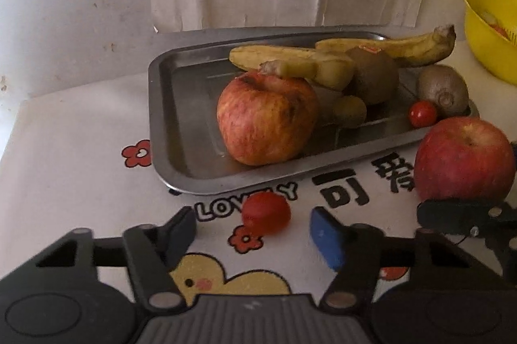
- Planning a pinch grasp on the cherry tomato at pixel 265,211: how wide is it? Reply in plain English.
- Edge to edge, the cherry tomato at pixel 265,211 spans 3 centimeters.
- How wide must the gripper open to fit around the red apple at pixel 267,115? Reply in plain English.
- The red apple at pixel 267,115 is approximately 6 centimeters in width.
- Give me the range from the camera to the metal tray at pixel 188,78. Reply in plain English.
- The metal tray at pixel 188,78 has a depth from the camera of 29 centimeters.
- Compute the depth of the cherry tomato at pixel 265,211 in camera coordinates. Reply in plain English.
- The depth of the cherry tomato at pixel 265,211 is 15 centimeters.
